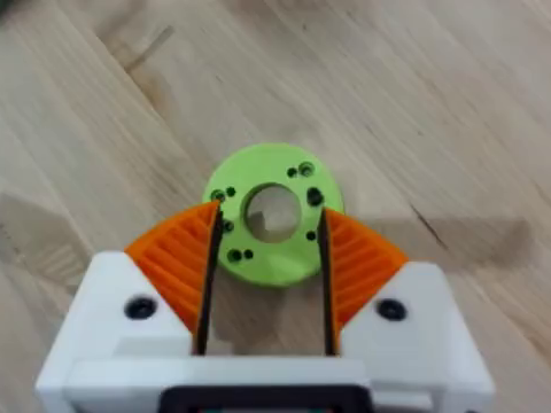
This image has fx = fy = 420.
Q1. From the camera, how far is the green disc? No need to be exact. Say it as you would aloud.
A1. two hundred seventy-three millimetres

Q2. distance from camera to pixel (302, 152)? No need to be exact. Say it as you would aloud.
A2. two hundred sixty-one millimetres

